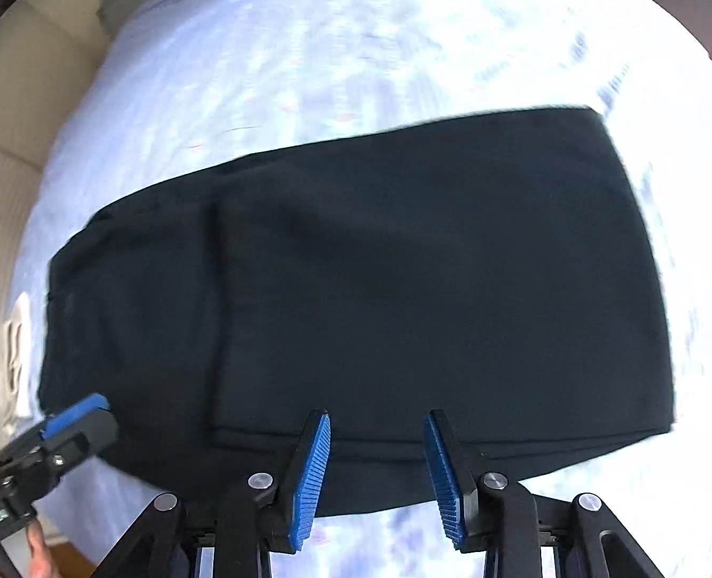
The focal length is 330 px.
Prompt: What distance separates the spot at pixel (530, 127) from the camera? Answer in a sentence.
Response: Looking through the camera, the spot at pixel (530, 127) is about 17.5 cm away.

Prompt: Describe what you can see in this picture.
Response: A folded black cloth lies on a pale blue and white patterned fabric surface, with black gripper jaws with blue pads at the bottom and part of another gripper and a hand at the lower left.

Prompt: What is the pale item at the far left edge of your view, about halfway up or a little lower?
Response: A folded cream cloth

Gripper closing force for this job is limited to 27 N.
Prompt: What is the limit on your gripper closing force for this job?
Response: 27 N

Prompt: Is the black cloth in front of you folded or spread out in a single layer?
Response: The black cloth is folded.

Prompt: Say the depth of the point at (317, 73). Answer in a sentence.
Response: The distance from the camera to the point at (317, 73) is 25.3 cm.

Prompt: What's the camera depth reading for the point at (397, 306)? Tell me briefly.
Response: The depth of the point at (397, 306) is 17.4 cm.

